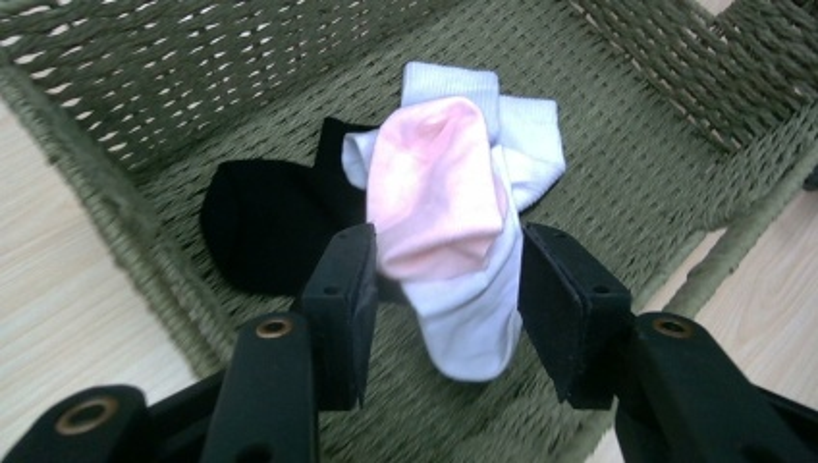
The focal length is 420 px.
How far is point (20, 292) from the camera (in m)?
0.228
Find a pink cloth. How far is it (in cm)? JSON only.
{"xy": [435, 195], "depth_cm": 21.9}
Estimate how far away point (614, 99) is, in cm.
34.0
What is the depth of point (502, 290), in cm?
24.6
